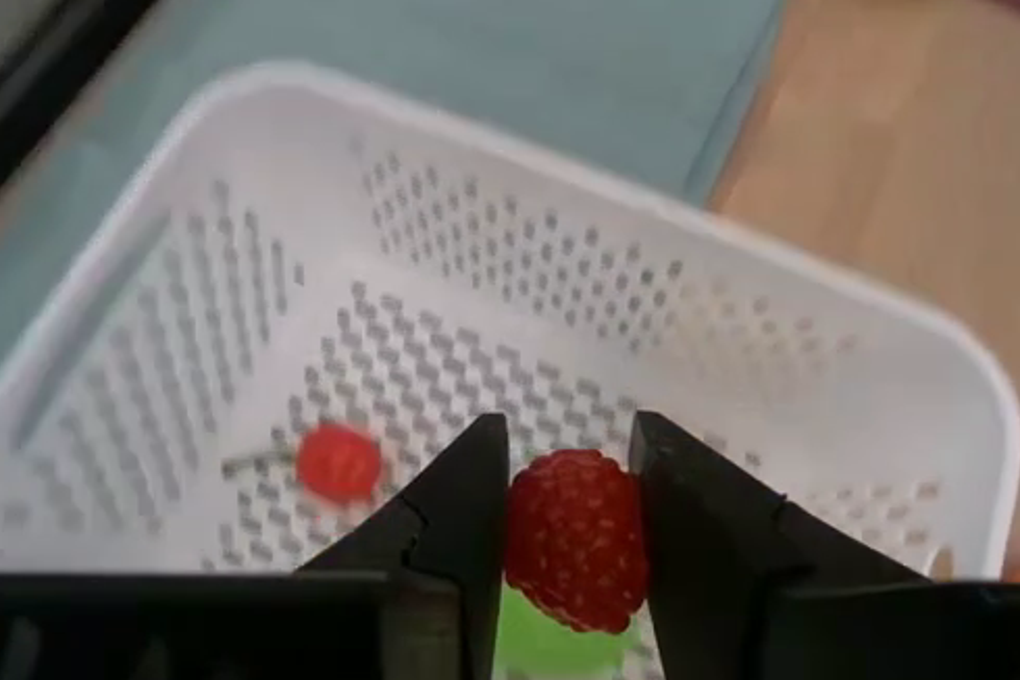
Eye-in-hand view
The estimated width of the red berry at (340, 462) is 2.3 cm.
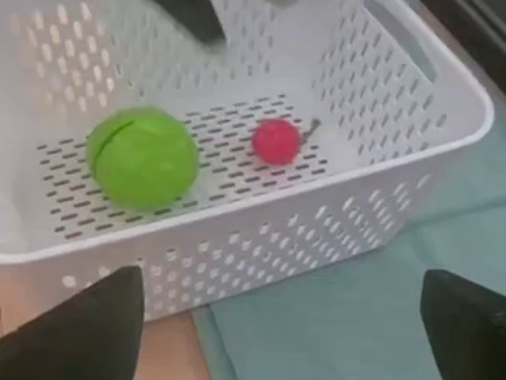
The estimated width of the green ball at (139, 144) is 4.6 cm.
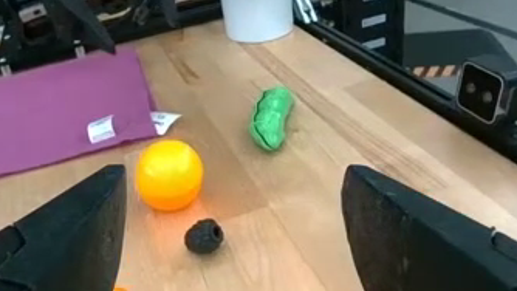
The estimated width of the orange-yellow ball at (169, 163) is 5.1 cm.
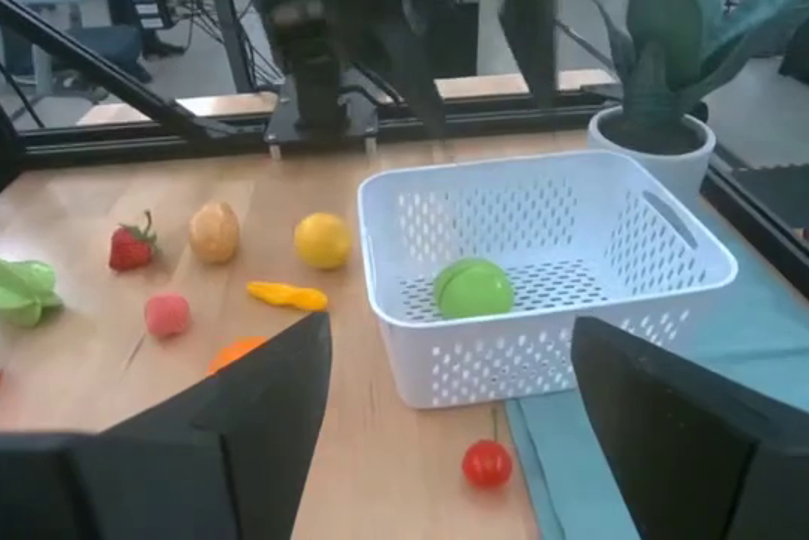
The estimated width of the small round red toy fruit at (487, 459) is 2.5 cm.
